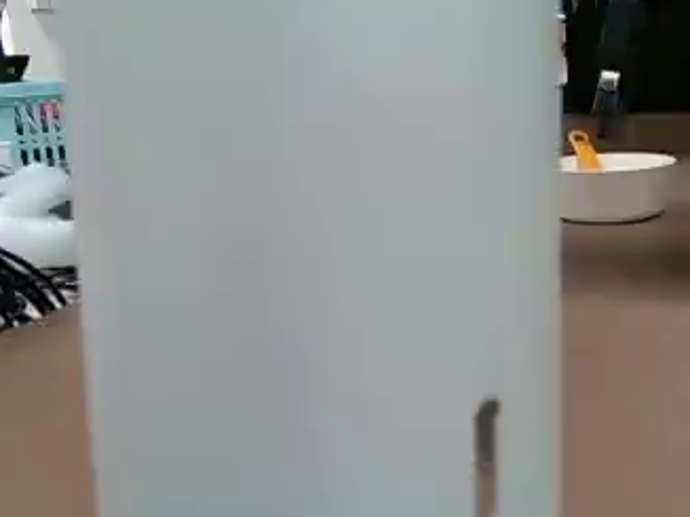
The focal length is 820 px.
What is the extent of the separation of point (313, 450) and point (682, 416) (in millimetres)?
273

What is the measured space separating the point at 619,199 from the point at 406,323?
62.7 cm

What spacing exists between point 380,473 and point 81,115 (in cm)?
4.9

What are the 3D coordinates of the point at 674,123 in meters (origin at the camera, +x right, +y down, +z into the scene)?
(0.609, -0.250, 1.475)

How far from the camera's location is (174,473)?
0.089 metres

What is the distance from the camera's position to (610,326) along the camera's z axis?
1.402 ft

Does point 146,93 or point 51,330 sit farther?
point 51,330

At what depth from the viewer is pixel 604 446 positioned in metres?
0.299

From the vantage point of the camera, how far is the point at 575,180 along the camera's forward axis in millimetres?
676

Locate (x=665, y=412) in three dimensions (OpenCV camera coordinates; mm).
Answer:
(130, 62, 321)

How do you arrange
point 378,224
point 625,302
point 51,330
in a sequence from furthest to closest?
point 51,330, point 625,302, point 378,224

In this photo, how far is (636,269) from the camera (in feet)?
1.738

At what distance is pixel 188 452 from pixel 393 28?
48mm

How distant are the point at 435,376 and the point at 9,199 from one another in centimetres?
65.0

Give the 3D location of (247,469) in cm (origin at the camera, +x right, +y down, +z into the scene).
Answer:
(-1.0, 2.2, 8.5)

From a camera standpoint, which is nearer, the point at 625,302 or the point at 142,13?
the point at 142,13

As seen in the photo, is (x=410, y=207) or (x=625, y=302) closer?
(x=410, y=207)

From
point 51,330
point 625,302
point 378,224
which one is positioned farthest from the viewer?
point 51,330

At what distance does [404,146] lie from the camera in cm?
7.9

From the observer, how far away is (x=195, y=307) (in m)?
0.083

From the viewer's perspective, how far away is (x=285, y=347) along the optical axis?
0.267 ft

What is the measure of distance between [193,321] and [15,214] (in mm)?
615

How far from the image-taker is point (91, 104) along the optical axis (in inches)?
3.45
